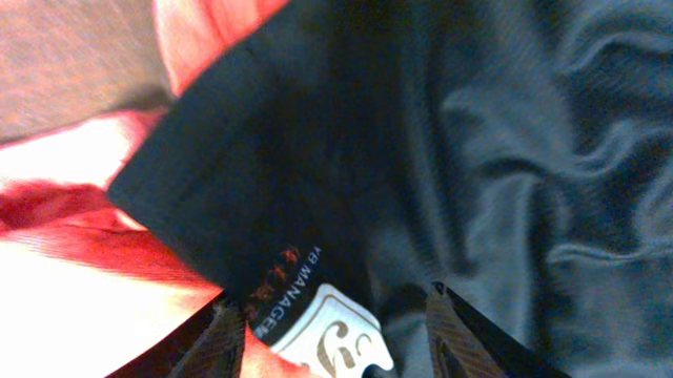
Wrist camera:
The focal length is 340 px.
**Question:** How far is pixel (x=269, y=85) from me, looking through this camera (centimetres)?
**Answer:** Maybe 11.4 centimetres.

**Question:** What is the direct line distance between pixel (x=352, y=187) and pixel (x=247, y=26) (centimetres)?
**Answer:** 6.4 centimetres

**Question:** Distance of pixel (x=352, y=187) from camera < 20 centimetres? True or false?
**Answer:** True.

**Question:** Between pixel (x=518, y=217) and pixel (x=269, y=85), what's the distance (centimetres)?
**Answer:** About 9.5 centimetres apart.

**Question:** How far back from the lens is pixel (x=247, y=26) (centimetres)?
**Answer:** It's 11.1 centimetres away.

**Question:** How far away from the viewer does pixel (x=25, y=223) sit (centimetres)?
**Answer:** Close to 10.4 centimetres.

